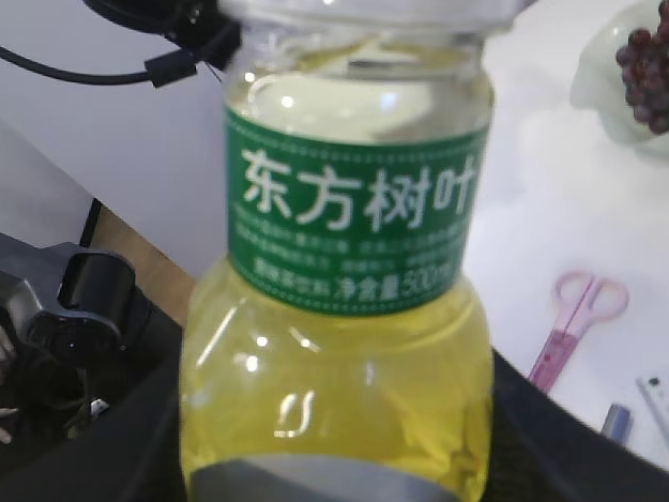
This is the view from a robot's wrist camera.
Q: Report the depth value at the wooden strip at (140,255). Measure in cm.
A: It's 239.0 cm away.
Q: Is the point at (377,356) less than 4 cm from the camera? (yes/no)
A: no
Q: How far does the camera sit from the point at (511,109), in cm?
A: Close to 60.9 cm.
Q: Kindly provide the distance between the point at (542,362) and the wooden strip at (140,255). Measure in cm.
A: Roughly 224.2 cm in a straight line.
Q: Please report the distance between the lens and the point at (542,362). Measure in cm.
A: It's roughly 40.1 cm from the lens.
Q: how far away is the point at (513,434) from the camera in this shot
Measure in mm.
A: I'd estimate 77 mm.
